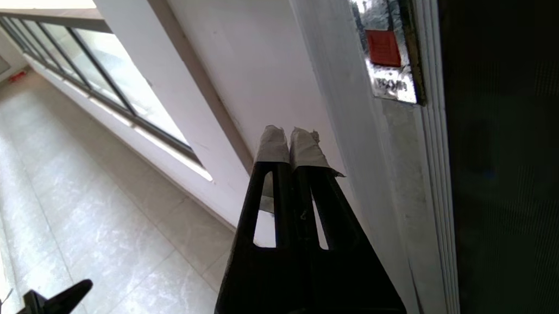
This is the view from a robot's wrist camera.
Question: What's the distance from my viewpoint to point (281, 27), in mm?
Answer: 524 millimetres

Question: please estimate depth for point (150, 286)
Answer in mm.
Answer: 1884 millimetres

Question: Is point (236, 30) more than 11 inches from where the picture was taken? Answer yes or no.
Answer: yes

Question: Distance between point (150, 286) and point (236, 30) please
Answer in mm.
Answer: 1703 millimetres

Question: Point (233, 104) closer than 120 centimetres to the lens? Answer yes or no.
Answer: yes

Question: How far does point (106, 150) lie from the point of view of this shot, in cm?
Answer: 302.4 centimetres

